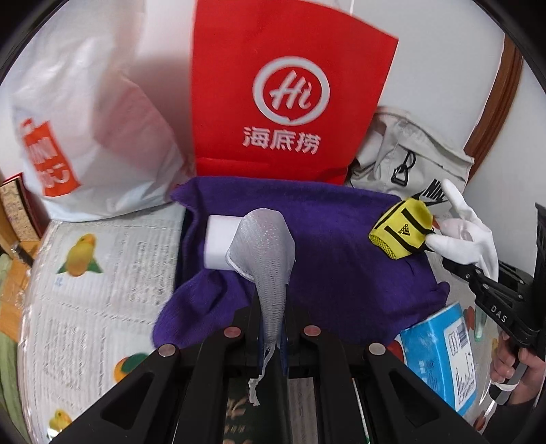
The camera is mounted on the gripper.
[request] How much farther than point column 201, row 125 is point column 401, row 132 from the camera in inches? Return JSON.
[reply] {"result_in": 1.4}
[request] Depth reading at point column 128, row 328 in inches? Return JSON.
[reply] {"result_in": 6.5}
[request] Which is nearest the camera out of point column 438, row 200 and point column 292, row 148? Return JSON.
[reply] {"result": "point column 292, row 148"}
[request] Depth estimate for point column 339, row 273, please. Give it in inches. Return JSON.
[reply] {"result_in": 9.6}
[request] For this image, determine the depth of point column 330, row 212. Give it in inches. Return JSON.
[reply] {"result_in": 11.9}
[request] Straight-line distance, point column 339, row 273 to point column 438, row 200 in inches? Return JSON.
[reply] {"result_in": 11.7}
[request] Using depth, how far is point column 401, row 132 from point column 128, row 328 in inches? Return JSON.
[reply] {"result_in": 17.7}
